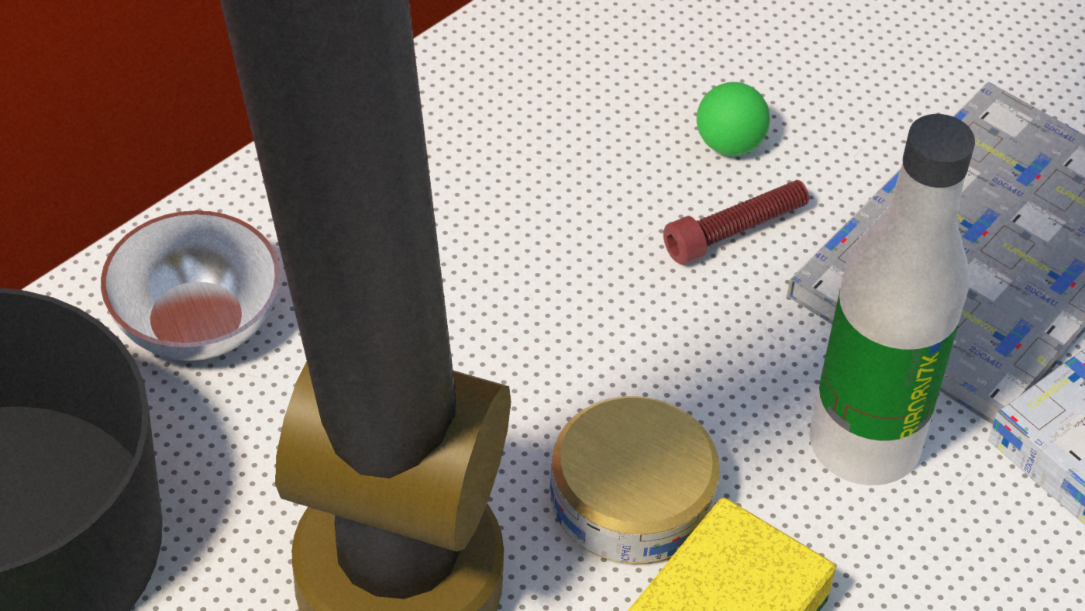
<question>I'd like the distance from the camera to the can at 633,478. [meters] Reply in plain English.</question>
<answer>It's 1.12m away.</answer>
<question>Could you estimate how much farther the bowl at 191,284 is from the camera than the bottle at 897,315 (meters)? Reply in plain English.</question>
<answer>I'd say 0.17m.</answer>
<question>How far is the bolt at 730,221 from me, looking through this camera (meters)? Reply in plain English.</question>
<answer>That's 1.25m.</answer>
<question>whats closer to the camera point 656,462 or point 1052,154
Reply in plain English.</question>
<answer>Point 656,462, by the look of it.</answer>
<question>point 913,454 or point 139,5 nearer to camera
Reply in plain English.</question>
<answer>Point 913,454, by the look of it.</answer>
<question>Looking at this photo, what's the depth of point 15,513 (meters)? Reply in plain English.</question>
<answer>Maybe 1.13m.</answer>
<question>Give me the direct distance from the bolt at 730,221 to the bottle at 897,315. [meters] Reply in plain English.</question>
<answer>Close to 0.21m.</answer>
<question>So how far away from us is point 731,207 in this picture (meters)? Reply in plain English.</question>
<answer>1.26m from the camera.</answer>
